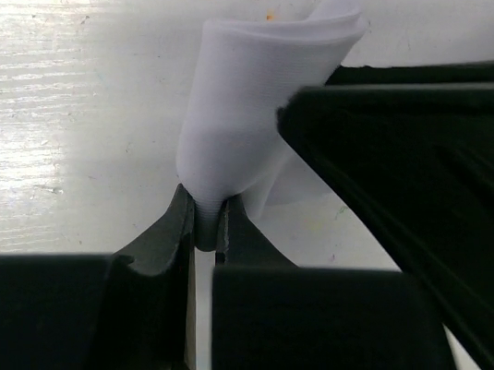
Projected onto the approach axis, the distance from the fingertips to the white ribbed fabric sock at (253, 65) comes to 0.4 inches.
Compared with the jaws, the white ribbed fabric sock at (253, 65) is off to the right.
